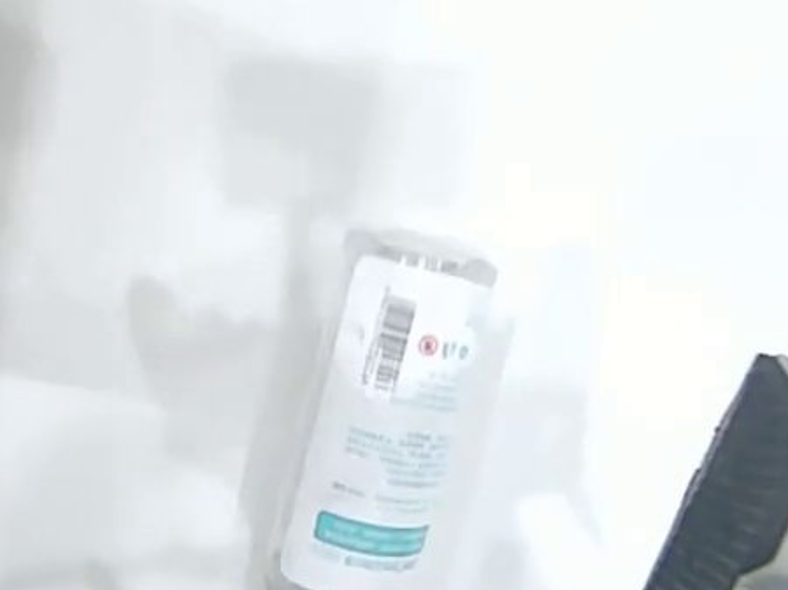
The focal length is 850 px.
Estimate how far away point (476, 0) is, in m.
0.23
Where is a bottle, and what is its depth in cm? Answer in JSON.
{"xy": [415, 302], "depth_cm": 20.0}
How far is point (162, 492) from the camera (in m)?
0.25
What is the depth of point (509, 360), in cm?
23.6
